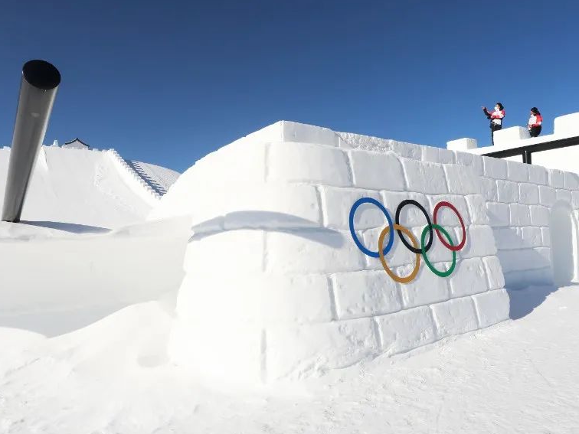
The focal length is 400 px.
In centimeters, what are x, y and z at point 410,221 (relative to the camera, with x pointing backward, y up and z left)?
(-286, -4, -90)

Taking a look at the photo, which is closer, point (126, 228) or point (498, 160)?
point (126, 228)

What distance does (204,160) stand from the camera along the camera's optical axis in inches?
155

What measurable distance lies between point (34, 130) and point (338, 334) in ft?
6.62

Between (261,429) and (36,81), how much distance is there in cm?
191

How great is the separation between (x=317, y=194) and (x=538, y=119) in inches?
269

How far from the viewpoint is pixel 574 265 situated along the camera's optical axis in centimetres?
577

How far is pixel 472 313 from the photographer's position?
292cm

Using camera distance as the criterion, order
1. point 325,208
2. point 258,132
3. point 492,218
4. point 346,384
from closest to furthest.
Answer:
point 346,384 < point 325,208 < point 258,132 < point 492,218

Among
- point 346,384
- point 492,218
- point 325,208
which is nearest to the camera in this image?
point 346,384

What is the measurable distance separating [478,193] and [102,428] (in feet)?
10.7

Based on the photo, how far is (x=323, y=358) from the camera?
84.5 inches

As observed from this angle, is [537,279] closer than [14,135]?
No

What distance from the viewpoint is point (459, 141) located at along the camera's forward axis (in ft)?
25.9

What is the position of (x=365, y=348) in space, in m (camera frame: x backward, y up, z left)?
(-2.27, -0.77, -0.45)

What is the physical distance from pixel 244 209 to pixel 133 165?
21197 millimetres

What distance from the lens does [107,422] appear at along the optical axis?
5.90ft

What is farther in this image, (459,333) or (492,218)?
(492,218)

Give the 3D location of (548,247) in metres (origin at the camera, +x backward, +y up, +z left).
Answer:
(-5.23, -0.43, -3.61)

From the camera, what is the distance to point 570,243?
5889mm

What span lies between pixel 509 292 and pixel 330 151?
3.13m

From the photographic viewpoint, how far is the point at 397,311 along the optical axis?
2491mm

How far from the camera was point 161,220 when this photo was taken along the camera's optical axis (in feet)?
12.3
